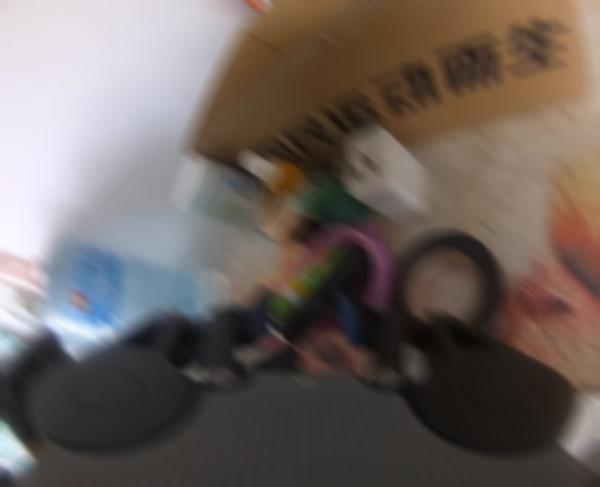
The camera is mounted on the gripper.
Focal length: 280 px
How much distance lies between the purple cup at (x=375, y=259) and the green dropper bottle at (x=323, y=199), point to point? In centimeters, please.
5.0 cm

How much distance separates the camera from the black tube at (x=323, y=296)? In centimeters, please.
15.3 cm

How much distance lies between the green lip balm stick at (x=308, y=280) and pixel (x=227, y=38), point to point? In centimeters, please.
132.7 cm

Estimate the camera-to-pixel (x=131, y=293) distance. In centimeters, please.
49.9 cm

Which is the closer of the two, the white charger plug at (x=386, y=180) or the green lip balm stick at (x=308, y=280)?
The white charger plug

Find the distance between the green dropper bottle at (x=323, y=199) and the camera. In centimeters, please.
17.6 cm

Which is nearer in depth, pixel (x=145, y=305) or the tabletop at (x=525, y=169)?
The tabletop at (x=525, y=169)

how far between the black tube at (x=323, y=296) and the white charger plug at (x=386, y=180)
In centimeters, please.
7.2 cm

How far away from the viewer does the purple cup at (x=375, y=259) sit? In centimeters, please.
16.1 cm

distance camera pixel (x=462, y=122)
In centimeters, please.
15.0 cm

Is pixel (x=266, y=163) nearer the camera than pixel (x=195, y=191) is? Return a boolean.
True

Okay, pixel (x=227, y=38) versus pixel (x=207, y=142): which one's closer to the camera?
Pixel (x=207, y=142)

